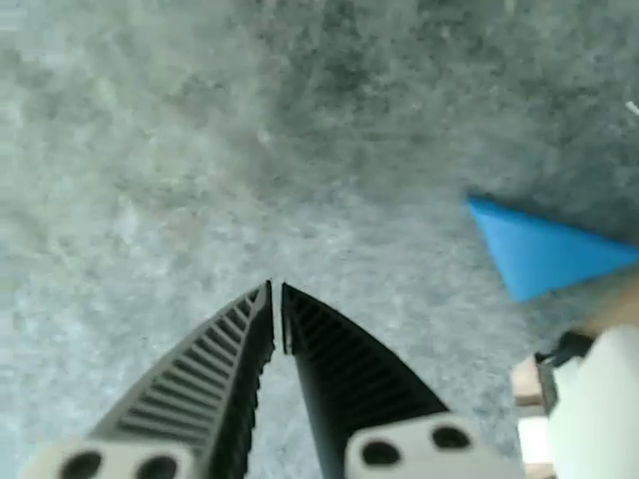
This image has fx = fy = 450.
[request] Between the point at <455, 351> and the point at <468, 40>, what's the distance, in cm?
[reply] 10.0 cm
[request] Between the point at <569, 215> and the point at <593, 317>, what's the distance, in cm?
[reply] 3.6 cm
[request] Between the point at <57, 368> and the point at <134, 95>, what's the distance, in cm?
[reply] 13.6 cm
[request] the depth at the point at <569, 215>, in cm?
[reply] 13.3 cm
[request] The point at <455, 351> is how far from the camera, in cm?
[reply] 15.8 cm
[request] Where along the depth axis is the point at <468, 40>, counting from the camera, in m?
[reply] 0.122 m
